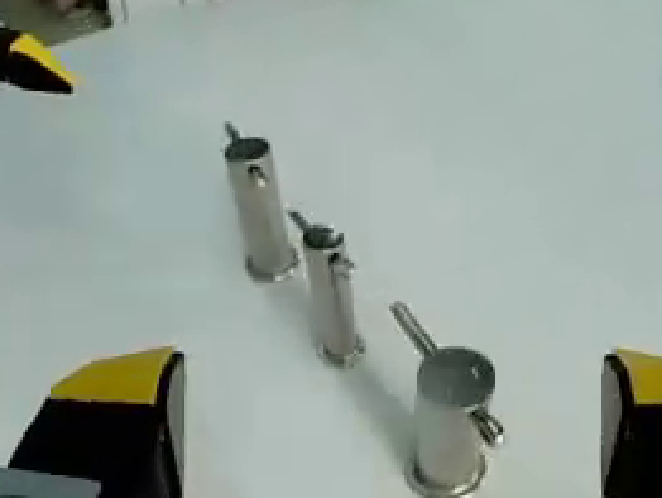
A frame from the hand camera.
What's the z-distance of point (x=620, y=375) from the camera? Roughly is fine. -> Roughly 4in.
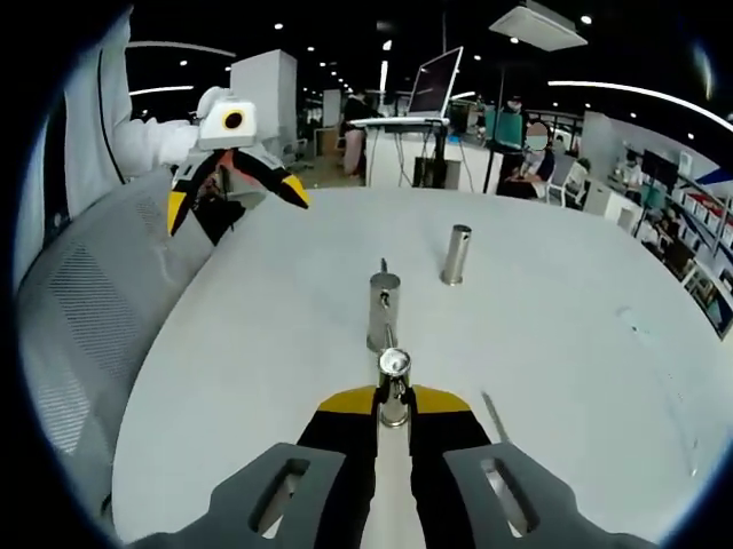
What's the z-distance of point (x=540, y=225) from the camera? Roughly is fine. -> Roughly 17in.
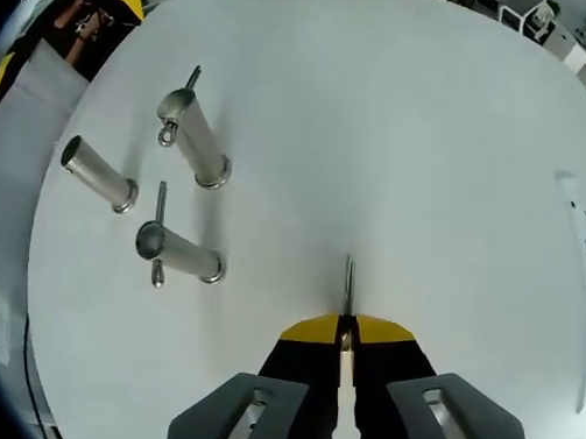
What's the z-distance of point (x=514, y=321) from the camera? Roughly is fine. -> Roughly 4in.
